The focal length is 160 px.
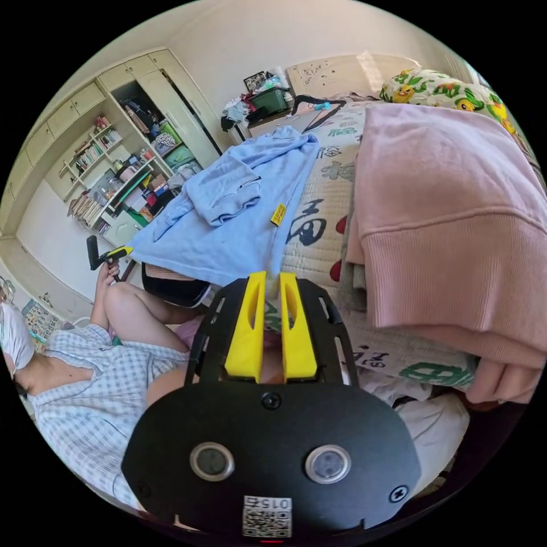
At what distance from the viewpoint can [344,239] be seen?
0.19 metres

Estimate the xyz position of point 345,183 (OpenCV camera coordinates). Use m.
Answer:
(0.128, -0.169, 0.244)

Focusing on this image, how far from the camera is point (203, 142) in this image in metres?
2.19

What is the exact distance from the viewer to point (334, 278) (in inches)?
7.40

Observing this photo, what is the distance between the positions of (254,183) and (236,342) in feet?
1.17

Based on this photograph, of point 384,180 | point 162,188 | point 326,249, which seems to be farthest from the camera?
point 162,188

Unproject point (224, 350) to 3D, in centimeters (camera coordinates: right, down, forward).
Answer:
(-2.2, 3.3, 6.7)

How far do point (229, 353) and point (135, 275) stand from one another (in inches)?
118.03

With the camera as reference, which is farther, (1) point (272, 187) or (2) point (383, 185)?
(1) point (272, 187)

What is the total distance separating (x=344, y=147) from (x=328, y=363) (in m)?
0.47

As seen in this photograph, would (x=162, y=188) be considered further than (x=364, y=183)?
Yes

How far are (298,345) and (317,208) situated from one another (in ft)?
0.76

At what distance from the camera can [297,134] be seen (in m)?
0.45

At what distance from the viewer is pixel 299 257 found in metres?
0.22

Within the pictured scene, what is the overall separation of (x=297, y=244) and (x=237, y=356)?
0.615 feet

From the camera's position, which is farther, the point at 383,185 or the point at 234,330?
the point at 383,185

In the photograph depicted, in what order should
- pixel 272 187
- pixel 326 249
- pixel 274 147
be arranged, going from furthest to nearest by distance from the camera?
pixel 274 147 → pixel 272 187 → pixel 326 249

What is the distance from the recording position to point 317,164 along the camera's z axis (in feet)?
1.02

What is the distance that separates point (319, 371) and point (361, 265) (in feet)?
0.46

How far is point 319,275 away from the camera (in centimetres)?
19.7

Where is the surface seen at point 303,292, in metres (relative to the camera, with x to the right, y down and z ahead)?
(0.019, 0.009, 0.100)

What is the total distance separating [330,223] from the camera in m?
0.22

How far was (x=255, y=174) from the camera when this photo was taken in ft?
1.17
